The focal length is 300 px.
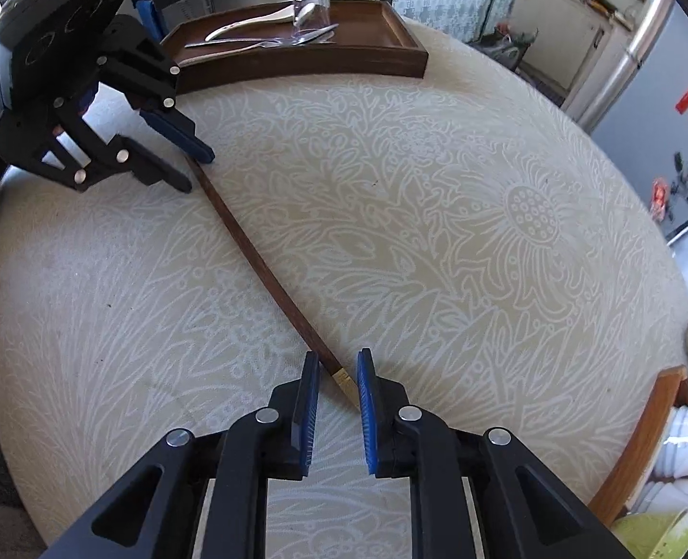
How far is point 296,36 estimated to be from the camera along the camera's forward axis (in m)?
0.221

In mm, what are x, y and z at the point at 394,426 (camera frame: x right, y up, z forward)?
(14, -42, 75)

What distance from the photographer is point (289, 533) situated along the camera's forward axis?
0.100 m

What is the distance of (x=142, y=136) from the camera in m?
0.183

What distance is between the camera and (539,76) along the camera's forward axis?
1.274 metres

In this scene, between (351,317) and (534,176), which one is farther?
(534,176)

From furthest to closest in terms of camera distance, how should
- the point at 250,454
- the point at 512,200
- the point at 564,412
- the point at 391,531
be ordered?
the point at 512,200
the point at 564,412
the point at 391,531
the point at 250,454

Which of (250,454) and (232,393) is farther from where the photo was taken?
(232,393)

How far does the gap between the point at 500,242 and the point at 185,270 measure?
0.182 metres

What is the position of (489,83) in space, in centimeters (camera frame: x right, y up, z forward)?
(15.3, 20.4, 22.9)

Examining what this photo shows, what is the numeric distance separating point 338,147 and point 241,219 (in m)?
0.079

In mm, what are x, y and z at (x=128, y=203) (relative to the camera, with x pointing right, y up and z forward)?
(-149, 53, 159)

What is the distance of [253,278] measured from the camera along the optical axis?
14.5 centimetres

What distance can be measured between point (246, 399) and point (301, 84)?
233 mm

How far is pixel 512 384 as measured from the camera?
0.427ft

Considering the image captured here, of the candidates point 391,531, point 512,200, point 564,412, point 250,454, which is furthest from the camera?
point 512,200

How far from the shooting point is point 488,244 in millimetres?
158

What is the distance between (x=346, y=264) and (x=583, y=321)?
158 mm

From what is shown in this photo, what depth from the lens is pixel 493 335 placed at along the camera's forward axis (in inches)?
5.47

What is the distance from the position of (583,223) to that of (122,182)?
355 mm

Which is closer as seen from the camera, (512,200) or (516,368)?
(516,368)

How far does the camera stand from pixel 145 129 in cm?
18.7

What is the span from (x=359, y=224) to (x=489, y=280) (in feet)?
0.259
